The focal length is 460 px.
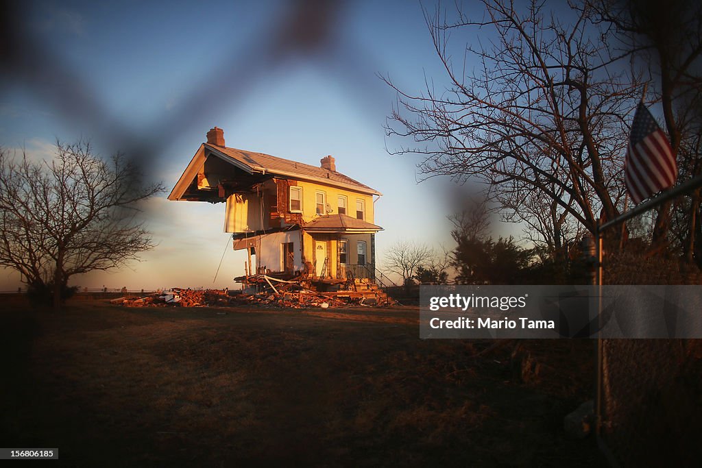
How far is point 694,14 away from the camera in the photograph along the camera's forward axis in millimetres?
6176

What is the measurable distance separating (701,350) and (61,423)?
289 inches

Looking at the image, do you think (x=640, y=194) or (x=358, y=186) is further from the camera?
(x=358, y=186)

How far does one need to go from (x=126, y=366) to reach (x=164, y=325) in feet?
12.1

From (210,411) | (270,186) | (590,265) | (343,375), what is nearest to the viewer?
(590,265)

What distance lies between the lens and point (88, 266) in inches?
399

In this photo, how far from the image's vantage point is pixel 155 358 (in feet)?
23.8

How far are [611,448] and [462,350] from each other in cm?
296

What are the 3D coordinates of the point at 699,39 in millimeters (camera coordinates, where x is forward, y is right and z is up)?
(6496, 4973, 2777)

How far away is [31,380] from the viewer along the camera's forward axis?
18.3 feet

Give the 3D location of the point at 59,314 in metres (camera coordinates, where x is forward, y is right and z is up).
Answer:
(11.20, -7.15, -1.97)

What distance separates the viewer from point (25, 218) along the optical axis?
9289 mm

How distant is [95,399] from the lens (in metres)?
5.24

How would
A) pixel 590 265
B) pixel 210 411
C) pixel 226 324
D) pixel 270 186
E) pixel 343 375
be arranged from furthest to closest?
pixel 270 186 → pixel 226 324 → pixel 343 375 → pixel 210 411 → pixel 590 265

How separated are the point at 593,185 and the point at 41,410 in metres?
7.33

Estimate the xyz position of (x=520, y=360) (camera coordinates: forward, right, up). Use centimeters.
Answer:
(558, 208, -155)

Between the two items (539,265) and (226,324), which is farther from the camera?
(226,324)

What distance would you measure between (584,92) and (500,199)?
6.74 feet

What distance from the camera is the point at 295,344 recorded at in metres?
7.77

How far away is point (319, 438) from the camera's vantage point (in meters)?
4.40

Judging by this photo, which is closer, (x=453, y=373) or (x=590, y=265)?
(x=590, y=265)

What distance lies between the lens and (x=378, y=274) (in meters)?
23.0

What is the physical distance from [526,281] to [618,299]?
5.07ft
